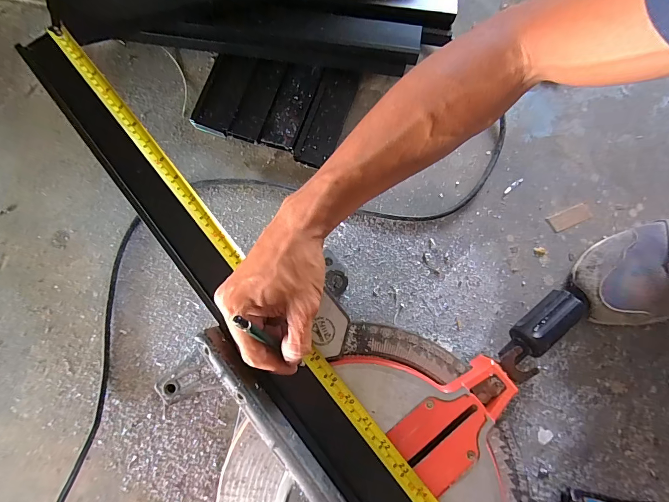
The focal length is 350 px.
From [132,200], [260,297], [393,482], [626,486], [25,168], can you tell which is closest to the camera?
[260,297]

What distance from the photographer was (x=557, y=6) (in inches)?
9.63

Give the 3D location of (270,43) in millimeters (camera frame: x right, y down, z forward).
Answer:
(-80, -259, 435)

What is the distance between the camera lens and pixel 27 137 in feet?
1.509

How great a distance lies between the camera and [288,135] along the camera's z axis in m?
0.443

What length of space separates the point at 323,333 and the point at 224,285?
0.119 metres

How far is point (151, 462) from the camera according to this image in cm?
39.6

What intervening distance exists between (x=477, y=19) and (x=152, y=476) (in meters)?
0.717

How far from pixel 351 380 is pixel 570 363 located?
279mm

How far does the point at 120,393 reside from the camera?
0.408 m

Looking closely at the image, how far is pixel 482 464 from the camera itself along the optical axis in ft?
1.108

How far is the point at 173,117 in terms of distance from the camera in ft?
1.528

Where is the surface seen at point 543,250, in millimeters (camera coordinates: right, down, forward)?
(265, -1, 441)

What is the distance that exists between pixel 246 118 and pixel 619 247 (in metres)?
0.475

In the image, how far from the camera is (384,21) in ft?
1.428

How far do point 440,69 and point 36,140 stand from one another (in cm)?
50.9

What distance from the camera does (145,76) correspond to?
18.72 inches

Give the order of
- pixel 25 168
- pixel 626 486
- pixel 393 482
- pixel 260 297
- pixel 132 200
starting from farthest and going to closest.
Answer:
pixel 25 168 → pixel 626 486 → pixel 132 200 → pixel 393 482 → pixel 260 297

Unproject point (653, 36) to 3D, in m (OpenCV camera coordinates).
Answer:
(0.183, -0.123, 0.200)

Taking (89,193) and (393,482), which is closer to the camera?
(393,482)

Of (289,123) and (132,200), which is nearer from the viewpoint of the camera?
(132,200)

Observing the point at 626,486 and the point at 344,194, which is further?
the point at 626,486

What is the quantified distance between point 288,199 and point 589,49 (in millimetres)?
236
